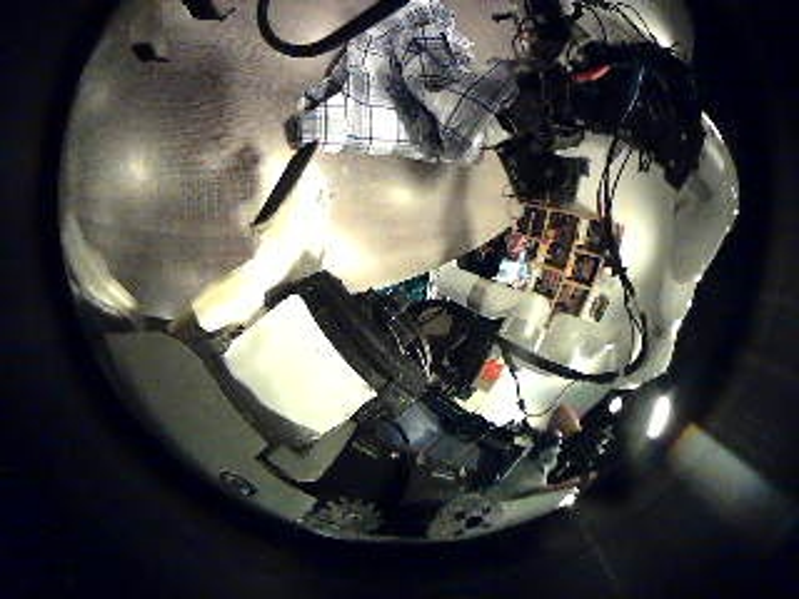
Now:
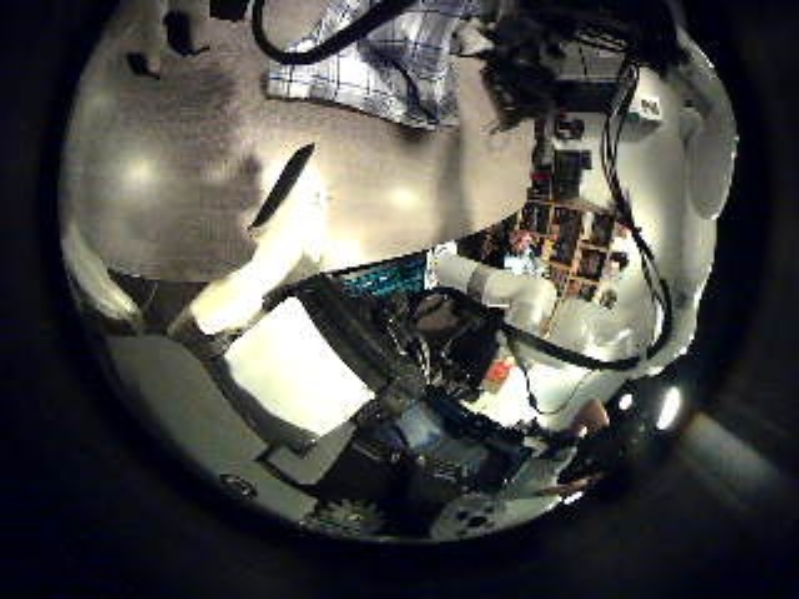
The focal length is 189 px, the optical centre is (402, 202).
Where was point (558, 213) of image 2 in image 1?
[554, 218]
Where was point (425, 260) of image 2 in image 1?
[428, 275]
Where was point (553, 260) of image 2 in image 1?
[547, 263]
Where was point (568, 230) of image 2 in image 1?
[563, 236]
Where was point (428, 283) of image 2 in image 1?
[430, 293]
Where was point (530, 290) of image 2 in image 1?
[524, 307]
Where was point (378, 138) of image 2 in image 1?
[392, 177]
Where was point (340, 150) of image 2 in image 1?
[358, 193]
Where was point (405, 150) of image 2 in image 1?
[417, 185]
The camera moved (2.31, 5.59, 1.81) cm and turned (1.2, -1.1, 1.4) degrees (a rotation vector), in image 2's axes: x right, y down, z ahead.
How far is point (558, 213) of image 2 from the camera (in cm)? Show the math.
Same point in image 1: (554, 218)
Lens distortion: too large to triangulate
Depth ~ 186.2 cm
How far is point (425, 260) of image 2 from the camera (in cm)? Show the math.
Same point in image 1: (428, 275)
Lens distortion: small
Without the rotation = (428, 275) rotated by (-1.2, 1.1, -1.4) degrees = (434, 279)
Parallax in y = 279 - 260 = 19 px
Pixels from centre = 279 - 202 = 77 px
Depth = (focal length * move down - pixels from centre * move ahead) / parallax = (189 * 5.59 - 77 * 1.81) / 19 = (1056.51 - 139.37) / 19 = 917.14 / 19 = 48.3 cm
